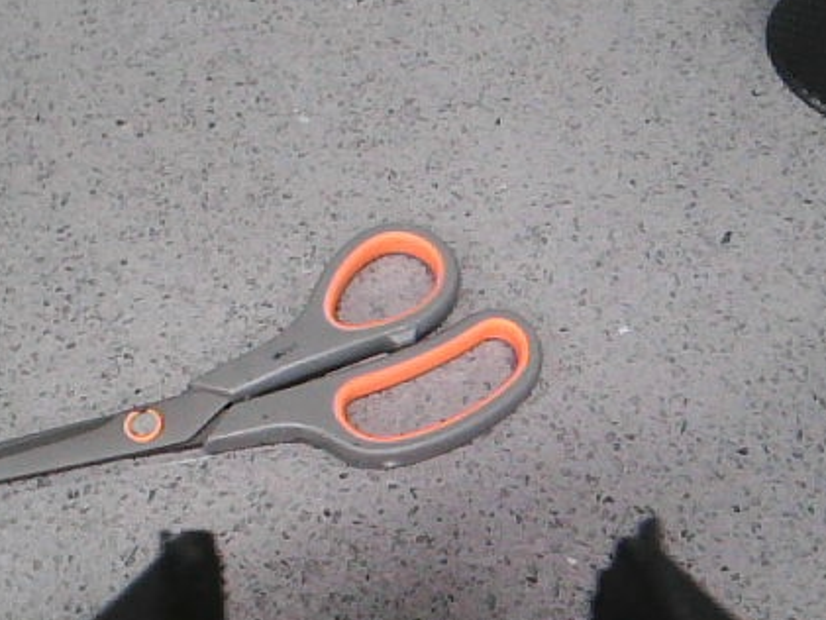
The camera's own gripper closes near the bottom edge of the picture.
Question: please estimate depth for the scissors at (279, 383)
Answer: That's 0.288 m.

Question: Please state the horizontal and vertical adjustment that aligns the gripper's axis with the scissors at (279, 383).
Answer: Move the gripper 0.038 m left and 0.045 m down.

